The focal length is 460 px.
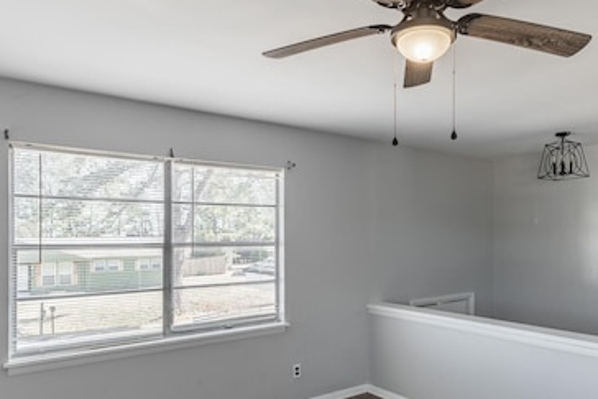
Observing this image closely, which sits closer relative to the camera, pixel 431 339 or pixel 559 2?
pixel 559 2

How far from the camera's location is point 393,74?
264cm

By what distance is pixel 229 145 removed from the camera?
12.1 feet

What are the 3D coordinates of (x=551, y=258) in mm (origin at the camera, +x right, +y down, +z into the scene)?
(2757, 638, 4580)

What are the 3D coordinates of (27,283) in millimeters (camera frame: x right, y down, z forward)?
(-1599, 523, 2975)

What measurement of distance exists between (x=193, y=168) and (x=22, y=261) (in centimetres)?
121

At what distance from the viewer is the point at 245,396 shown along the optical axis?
3.56 m

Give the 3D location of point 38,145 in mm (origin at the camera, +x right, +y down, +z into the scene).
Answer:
(-1514, -299, 3036)

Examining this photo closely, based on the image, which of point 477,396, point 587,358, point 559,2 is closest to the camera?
point 559,2

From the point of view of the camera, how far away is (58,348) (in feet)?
9.87

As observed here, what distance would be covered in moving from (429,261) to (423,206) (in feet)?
1.96

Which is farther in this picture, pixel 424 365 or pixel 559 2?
pixel 424 365

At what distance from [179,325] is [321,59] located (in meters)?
2.14

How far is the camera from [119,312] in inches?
127

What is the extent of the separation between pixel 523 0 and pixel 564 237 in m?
3.52

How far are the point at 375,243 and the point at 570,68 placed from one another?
2.33 metres

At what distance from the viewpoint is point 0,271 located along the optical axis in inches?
114

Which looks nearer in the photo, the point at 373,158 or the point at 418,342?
the point at 418,342

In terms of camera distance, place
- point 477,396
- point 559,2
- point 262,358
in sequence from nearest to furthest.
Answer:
1. point 559,2
2. point 477,396
3. point 262,358

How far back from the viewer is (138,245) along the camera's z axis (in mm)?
3301

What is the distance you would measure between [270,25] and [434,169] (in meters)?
3.14

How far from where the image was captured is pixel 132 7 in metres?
2.07

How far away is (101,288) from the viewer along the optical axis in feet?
10.4
